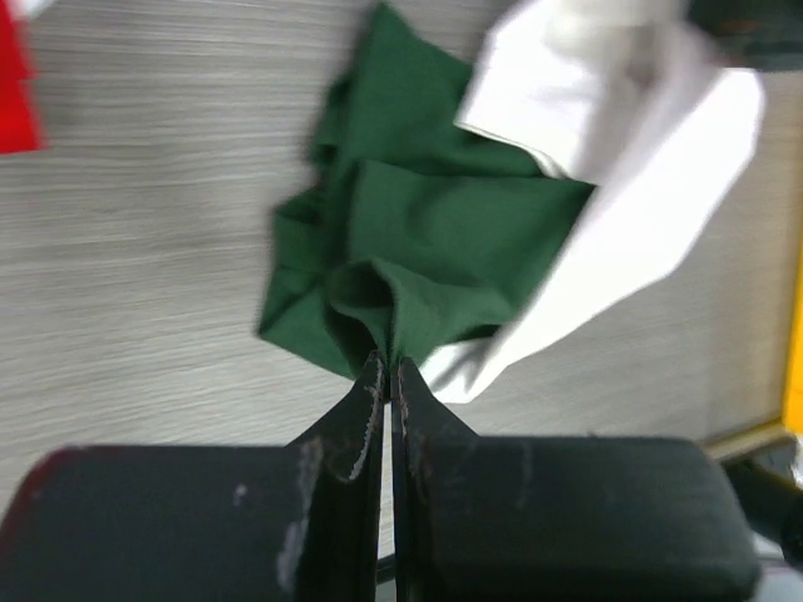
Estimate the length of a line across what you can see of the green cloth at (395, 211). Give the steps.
Real span ≈ 15.2 cm
Edge pixels: (318, 168), (535, 289)
Span in pixels = √((535 - 318)² + (289 - 168)²) = 248 px
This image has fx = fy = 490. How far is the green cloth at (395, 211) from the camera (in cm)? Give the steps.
Distance from the camera = focal length × real span / span in pixels = 490 × 15.2 / 248 = 30.0 cm
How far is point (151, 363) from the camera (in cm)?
26.0
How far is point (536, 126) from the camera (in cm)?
30.6
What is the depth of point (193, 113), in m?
0.25
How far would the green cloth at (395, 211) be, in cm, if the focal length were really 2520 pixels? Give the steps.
Distance from the camera = focal length × real span / span in pixels = 2520 × 15.2 / 248 = 154.5 cm
